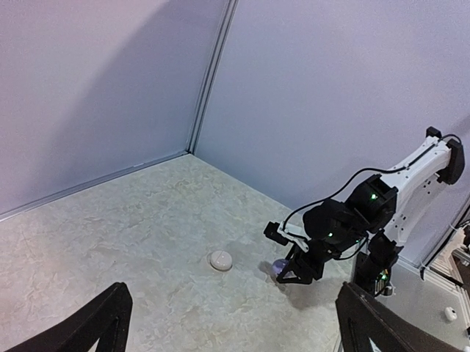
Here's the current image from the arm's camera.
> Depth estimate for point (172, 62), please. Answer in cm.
~72.4 centimeters.
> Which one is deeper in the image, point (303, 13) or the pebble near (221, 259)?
Point (303, 13).
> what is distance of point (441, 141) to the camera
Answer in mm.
~392 millimeters.
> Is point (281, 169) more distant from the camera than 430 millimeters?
Yes.
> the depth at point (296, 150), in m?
~0.825 meters.
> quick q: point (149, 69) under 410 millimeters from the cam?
No.
